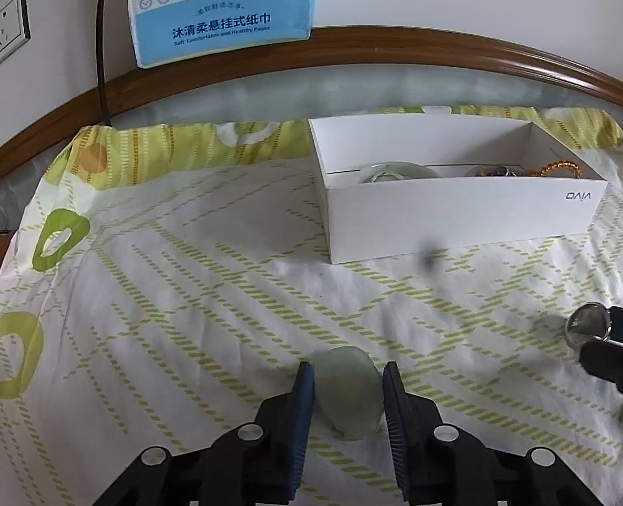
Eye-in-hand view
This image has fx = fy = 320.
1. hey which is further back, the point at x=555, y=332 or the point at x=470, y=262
The point at x=470, y=262
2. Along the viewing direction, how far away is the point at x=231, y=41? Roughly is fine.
Approximately 21 cm
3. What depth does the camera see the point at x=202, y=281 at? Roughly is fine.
Approximately 17 cm
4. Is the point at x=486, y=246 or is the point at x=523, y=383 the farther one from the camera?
The point at x=486, y=246
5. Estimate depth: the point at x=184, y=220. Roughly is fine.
Approximately 21 cm
